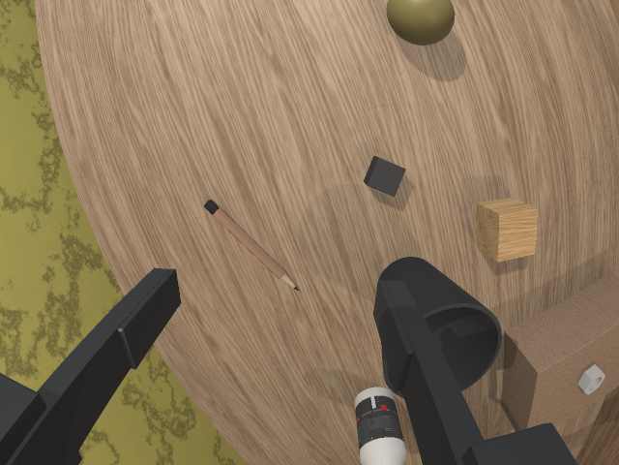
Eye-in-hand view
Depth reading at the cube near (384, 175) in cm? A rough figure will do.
24 centimeters
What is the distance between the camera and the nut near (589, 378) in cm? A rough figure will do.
23 centimeters
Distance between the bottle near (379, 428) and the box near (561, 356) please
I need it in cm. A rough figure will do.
21 centimeters
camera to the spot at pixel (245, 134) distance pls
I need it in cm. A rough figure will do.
26 centimeters
